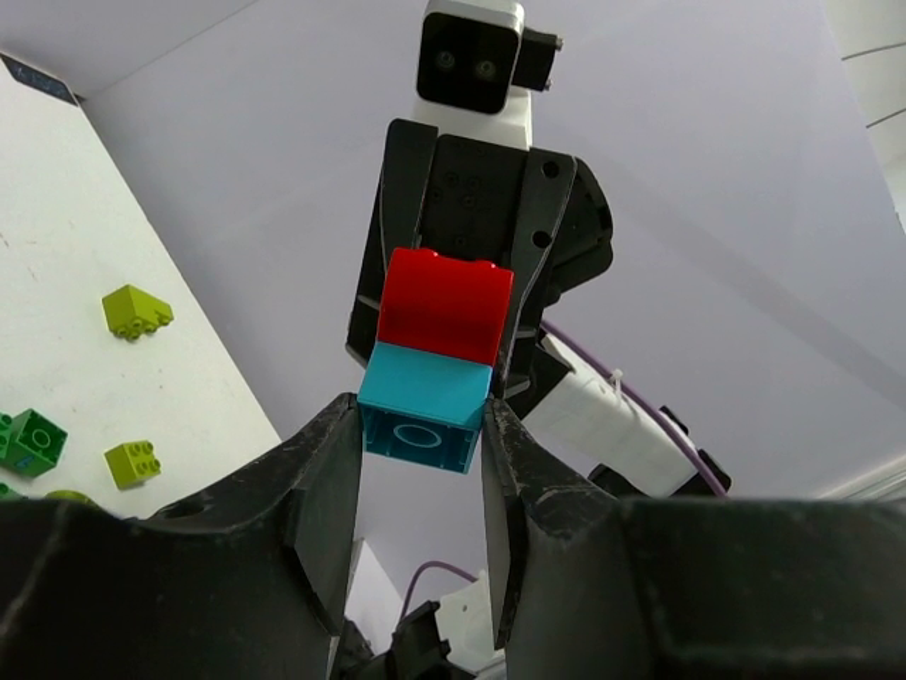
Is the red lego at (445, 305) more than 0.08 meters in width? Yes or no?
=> no
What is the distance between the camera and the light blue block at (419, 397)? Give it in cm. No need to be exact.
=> 14 centimeters
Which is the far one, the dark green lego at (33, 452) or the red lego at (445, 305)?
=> the dark green lego
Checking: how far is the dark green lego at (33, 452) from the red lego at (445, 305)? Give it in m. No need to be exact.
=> 0.36 meters
